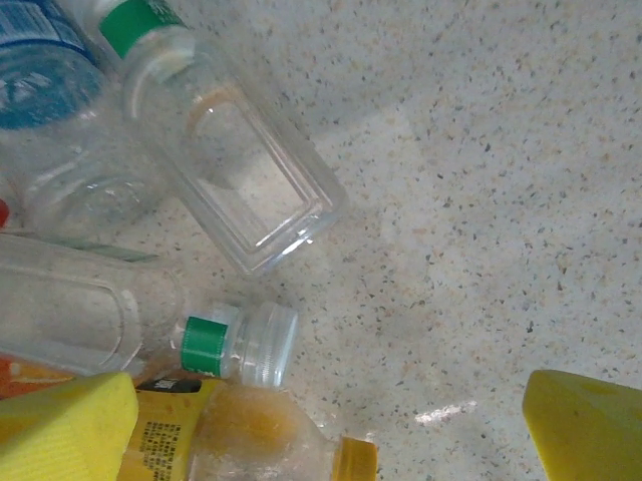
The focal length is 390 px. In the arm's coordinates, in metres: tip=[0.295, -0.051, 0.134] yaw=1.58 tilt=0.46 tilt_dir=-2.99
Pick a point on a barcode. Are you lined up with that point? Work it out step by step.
Barcode: at (23, 20)
Spot straight below the gripper: (344, 307)
Offset right in the picture ≈ -0.136 m
Offset up in the picture ≈ 0.134 m
Picture right, in the arm's axes = (cos(yaw), sin(yaw)) = (cos(1.58), sin(1.58)) = (-0.009, 1.000)
Picture up, in the arm's axes = (-sin(yaw), cos(yaw)) = (-1.000, -0.009)
Move = offset right · picture right + offset up · picture up = -0.136 · (-0.009, 1.000) + 0.134 · (-1.000, -0.009) = (-0.133, -0.137) m
Goal = tip + move = (0.295, -0.051) + (-0.133, -0.137) = (0.162, -0.188) m
Length of the move = √((-0.133)² + (-0.137)²) = 0.191 m
Lined up (within 0.02 m)? 0.191 ≥ 0.02, so no
